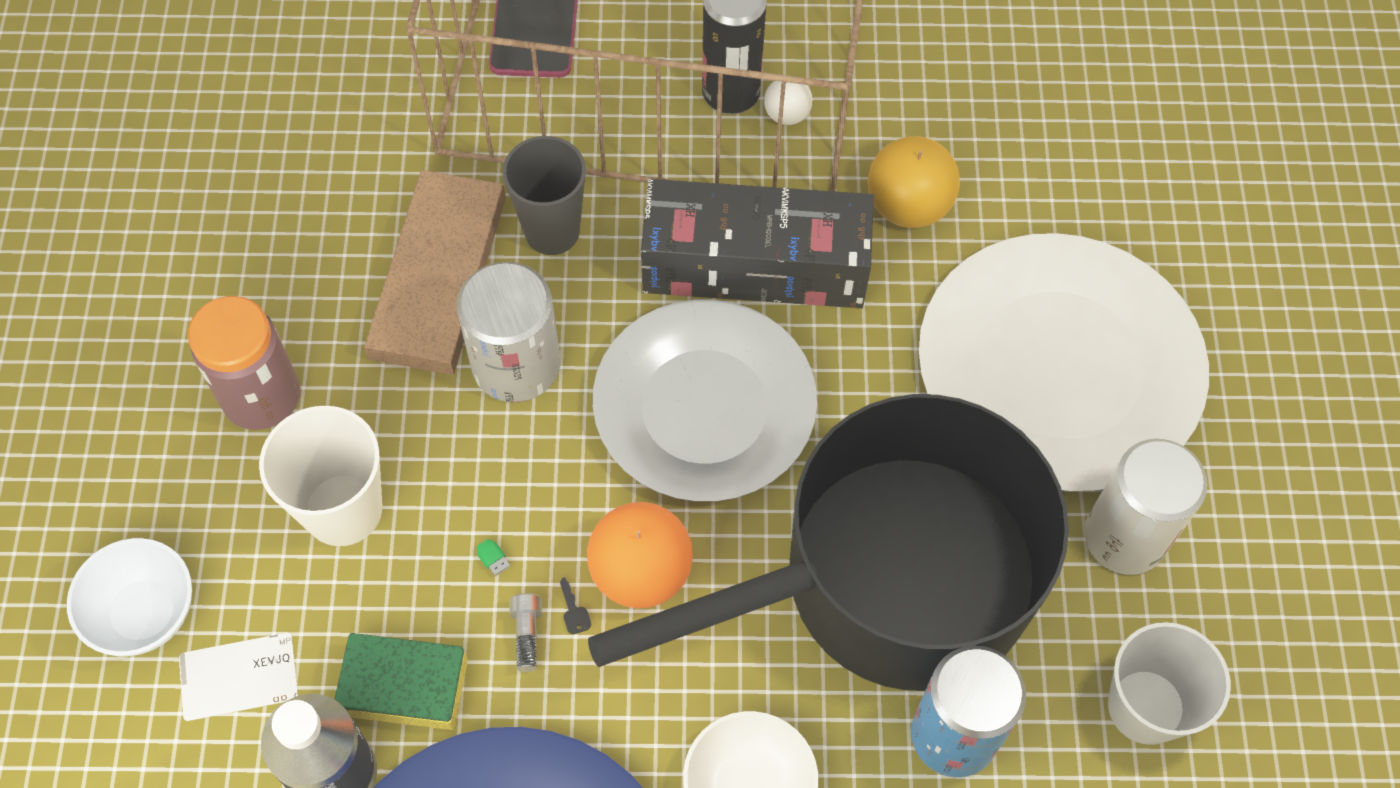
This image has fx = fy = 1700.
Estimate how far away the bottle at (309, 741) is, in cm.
116.1
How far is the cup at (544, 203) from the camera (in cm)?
146.8
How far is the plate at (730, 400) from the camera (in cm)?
138.7
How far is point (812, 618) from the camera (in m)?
1.281
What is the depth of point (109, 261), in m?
1.456
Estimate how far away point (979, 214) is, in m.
1.485
